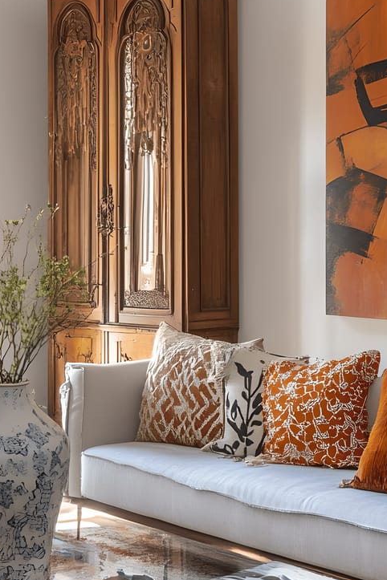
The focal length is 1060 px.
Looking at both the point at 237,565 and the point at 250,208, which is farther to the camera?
the point at 250,208

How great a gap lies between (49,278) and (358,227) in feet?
7.37

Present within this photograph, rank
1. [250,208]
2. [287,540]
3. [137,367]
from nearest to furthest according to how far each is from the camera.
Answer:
[287,540] < [137,367] < [250,208]

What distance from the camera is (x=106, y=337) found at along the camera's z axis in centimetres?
528

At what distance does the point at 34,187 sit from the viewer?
236 inches

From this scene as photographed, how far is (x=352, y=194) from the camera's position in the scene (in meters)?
4.52

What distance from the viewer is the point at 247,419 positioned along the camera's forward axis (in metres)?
3.83

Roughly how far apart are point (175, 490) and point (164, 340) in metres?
0.79

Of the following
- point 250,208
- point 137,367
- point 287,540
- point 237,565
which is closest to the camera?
point 237,565

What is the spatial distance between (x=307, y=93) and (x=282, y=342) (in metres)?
1.14

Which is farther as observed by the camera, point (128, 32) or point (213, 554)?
point (128, 32)

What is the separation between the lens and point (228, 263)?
5.08m

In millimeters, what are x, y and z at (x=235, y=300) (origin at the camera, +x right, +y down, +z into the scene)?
(202, 50, 5115)

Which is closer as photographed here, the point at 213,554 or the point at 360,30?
the point at 213,554

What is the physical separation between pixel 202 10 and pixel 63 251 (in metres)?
1.44

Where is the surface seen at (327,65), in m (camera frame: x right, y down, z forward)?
(0.58, -0.98, 4.62)

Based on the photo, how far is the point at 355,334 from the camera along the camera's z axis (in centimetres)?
461

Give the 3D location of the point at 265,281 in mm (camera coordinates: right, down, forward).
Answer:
(337, -42, 5014)

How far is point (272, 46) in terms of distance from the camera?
495 cm

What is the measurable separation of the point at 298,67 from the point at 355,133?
0.52 m

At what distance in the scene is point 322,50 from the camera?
4.73 m

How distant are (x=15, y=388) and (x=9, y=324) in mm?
181

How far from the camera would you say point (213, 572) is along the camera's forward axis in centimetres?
244
